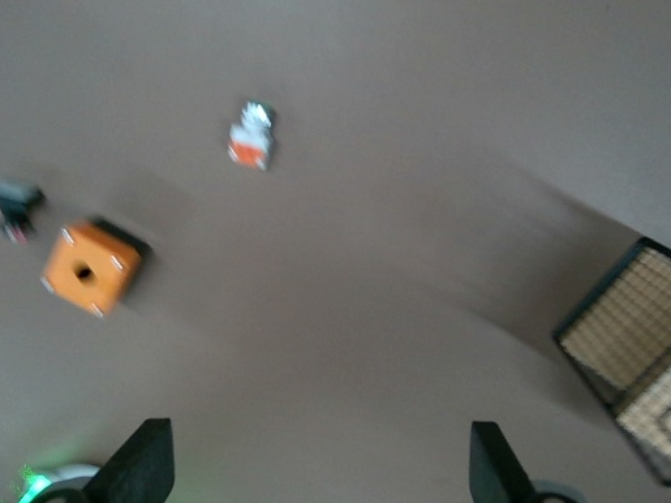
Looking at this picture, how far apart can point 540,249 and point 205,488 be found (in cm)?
55.8

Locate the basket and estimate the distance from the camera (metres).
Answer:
[669,357], 0.441 metres

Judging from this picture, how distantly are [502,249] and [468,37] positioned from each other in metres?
0.233

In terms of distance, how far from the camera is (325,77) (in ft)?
1.753

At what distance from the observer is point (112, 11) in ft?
1.742

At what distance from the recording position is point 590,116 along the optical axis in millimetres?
525

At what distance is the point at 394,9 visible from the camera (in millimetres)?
509

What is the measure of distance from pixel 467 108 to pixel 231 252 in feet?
1.022

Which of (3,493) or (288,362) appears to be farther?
(3,493)

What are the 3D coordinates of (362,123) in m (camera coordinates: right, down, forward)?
(0.030, -0.138, 0.546)

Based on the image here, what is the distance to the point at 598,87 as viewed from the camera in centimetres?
51.6

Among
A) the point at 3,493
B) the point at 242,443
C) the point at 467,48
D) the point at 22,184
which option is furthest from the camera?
the point at 3,493

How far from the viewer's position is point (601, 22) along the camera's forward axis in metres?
0.497

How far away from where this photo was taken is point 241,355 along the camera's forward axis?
0.644m

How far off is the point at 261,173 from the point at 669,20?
448 mm

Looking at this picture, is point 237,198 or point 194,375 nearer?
point 237,198

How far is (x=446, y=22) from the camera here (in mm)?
509

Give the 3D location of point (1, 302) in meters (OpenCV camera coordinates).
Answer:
(-0.422, 0.065, 0.648)
